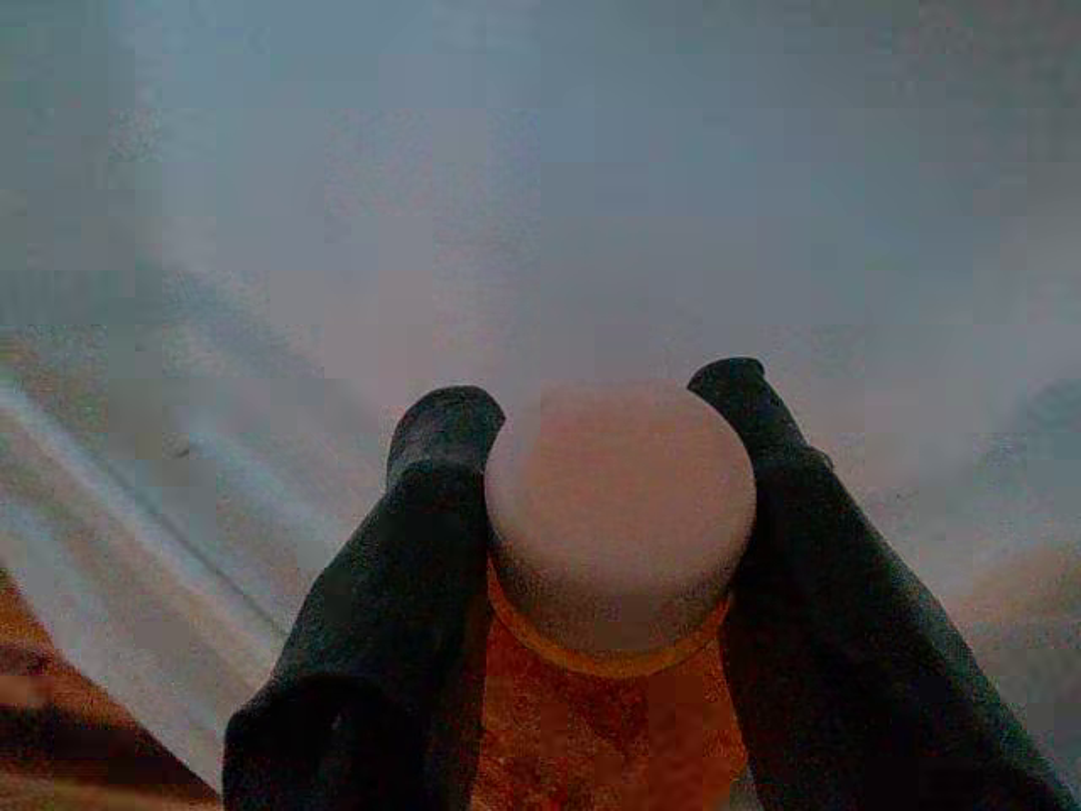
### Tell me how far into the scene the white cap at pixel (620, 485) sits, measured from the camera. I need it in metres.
Depth: 0.068 metres.

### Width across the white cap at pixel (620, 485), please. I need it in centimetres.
Approximately 2.6 centimetres.

